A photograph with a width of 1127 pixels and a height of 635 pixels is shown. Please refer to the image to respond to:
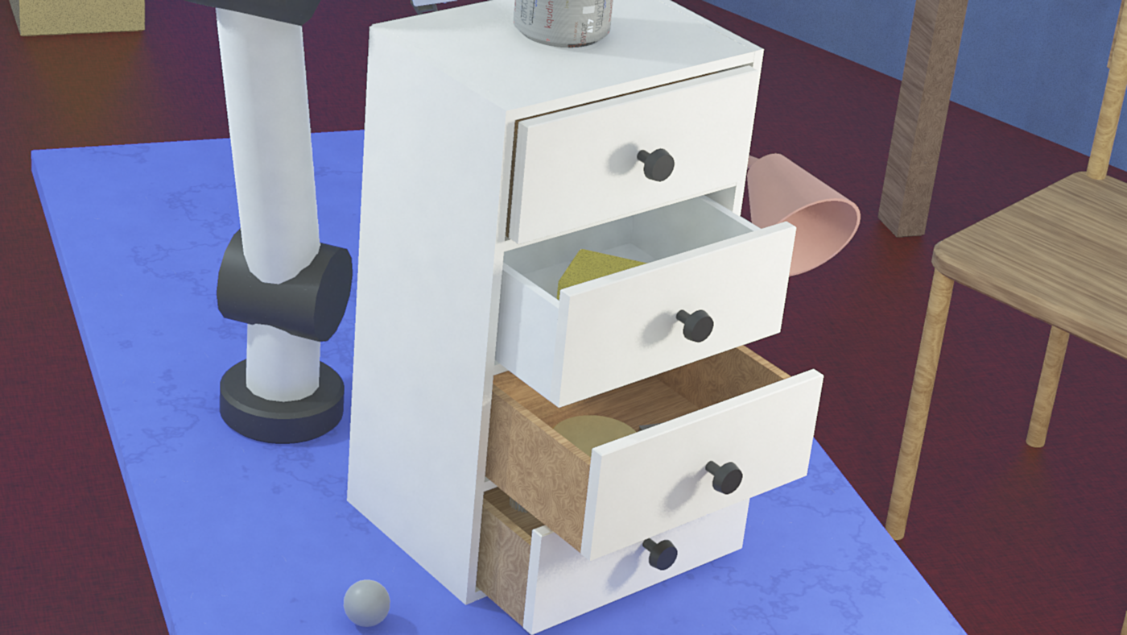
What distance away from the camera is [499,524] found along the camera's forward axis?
189.2cm

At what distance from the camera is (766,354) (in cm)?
361.0

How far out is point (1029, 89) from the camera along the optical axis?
14.637 ft

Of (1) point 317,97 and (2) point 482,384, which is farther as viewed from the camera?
(1) point 317,97

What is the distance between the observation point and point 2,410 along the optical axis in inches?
128.64

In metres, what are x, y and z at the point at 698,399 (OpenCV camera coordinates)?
(0.122, 0.074, 2.011)

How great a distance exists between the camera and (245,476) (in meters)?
2.080

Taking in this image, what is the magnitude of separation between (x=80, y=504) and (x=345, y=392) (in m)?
0.983

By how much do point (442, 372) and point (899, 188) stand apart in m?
2.248

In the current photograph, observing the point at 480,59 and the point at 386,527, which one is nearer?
the point at 480,59

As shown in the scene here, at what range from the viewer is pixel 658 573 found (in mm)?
1967

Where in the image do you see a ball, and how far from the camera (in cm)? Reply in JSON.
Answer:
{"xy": [366, 603], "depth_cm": 187.5}

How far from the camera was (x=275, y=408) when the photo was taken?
2122mm

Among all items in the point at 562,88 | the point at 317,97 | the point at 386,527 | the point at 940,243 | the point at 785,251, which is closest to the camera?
the point at 562,88

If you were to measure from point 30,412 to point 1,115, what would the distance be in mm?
1042

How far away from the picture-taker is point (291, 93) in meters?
1.931

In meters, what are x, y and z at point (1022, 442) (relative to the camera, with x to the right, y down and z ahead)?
(0.712, 0.193, 3.444)

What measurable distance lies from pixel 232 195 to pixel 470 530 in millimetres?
813
